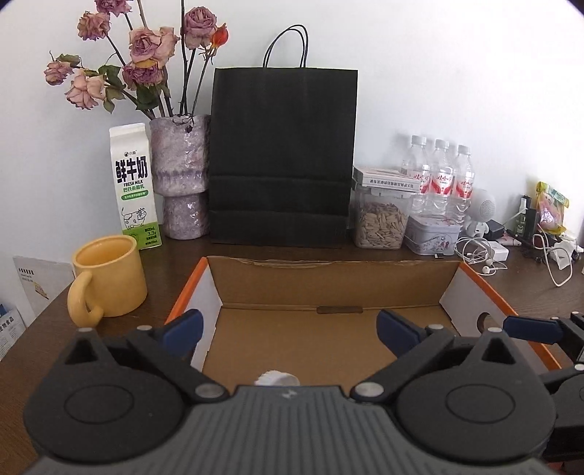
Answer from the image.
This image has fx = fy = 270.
Input: How far does the camera sit from the surface at (445, 359)? Answer in a sentence.
Output: The surface at (445, 359) appears at a camera distance of 3.1 inches.
Input: Is the gap between the camera and the yellow mug at (109, 275) smaller than 30 inches?
Output: yes
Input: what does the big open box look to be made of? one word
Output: cardboard
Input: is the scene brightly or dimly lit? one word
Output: brightly
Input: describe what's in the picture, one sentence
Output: Dark gripper fingers in front of an open brown box on a dark table, with a yellow mug, a carton, a vase of flowers, a black bag, a clear container and bottles around it.
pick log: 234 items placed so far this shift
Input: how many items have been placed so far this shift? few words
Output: 234 items
